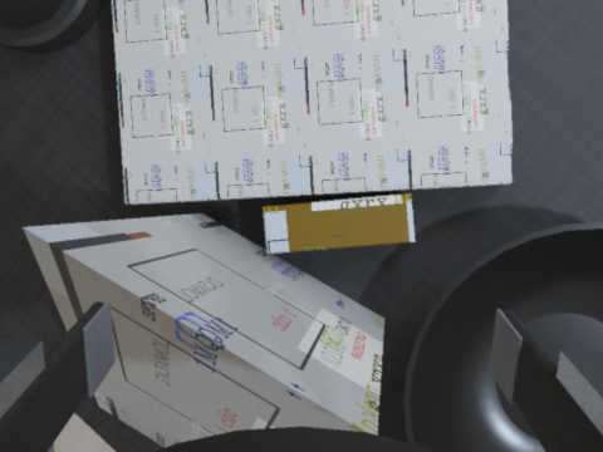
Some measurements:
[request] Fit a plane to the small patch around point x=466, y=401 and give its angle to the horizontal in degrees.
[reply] 34
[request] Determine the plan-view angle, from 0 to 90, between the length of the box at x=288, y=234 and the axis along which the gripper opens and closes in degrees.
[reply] 7
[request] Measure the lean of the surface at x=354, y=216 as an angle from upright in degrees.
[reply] 90
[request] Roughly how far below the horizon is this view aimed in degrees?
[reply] 81
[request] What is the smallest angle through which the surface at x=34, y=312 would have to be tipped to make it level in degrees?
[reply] 0
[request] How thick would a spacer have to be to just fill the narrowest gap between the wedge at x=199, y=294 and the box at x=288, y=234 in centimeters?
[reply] 0.4
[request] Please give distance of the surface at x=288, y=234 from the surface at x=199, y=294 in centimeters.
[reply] 10.6
